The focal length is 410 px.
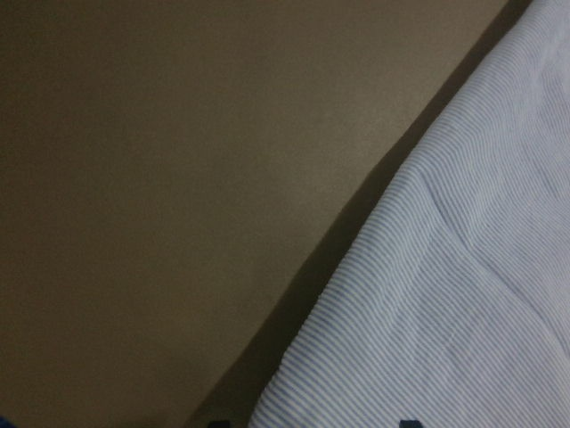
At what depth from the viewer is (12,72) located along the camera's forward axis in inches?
5.04

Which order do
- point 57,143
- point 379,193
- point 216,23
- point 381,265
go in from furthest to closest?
point 379,193 → point 381,265 → point 216,23 → point 57,143

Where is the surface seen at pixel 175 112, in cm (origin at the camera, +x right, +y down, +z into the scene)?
(-4.0, -3.8, 15.3)

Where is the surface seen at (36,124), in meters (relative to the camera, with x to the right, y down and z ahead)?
(-0.080, -0.029, 0.132)

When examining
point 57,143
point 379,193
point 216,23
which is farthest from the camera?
point 379,193

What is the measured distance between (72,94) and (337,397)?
5.78 inches

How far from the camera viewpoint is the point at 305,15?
7.01 inches

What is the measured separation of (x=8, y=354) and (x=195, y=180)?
8.3cm

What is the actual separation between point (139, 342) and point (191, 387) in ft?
0.09

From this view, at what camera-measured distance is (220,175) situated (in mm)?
162

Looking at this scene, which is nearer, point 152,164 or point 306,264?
point 152,164

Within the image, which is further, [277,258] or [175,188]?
[277,258]

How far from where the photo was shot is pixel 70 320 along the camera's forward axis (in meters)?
0.14

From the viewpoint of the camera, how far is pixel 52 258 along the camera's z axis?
135 millimetres

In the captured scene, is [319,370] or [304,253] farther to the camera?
[304,253]

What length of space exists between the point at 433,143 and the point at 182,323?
0.468 feet

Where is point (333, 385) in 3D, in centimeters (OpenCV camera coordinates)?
(1.9, 6.7, 16.4)

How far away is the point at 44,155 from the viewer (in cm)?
13.3

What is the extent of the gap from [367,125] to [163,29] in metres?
0.10

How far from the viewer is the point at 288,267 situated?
178 millimetres

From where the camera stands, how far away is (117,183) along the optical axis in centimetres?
14.4

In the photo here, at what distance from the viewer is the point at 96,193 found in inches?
5.56

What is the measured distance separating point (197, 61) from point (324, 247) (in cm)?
9.3
